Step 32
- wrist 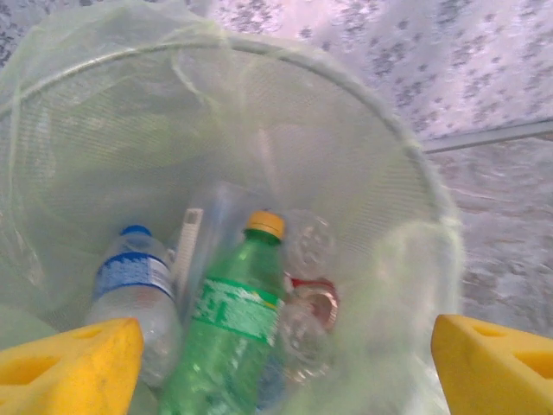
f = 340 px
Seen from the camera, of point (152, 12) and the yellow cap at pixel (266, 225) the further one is the yellow cap at pixel (266, 225).
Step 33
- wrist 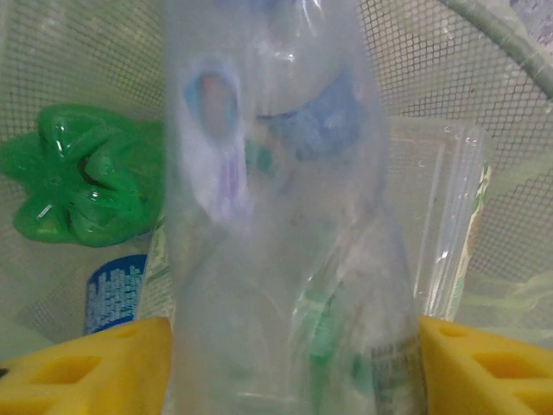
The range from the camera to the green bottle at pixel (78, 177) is 13.2 cm.
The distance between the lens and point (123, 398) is 6.8 cm.
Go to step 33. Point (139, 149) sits 14.8 cm from the camera.
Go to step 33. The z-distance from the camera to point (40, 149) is 13.0 cm.
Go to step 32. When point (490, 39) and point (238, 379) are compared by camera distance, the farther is point (490, 39).
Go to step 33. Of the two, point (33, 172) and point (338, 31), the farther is point (338, 31).
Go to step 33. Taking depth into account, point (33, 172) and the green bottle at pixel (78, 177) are 1.8 cm apart.
